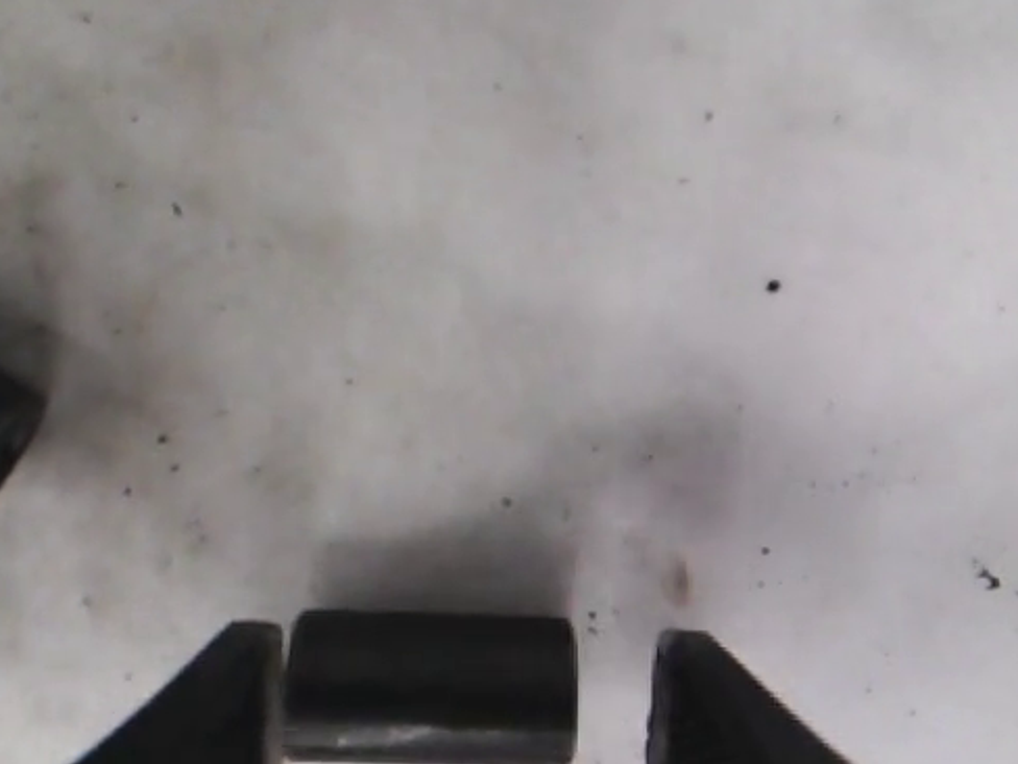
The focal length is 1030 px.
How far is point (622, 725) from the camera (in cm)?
13.8
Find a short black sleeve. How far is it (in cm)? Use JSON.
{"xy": [430, 687], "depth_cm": 12.0}
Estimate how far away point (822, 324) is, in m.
0.120
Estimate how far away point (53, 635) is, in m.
0.135
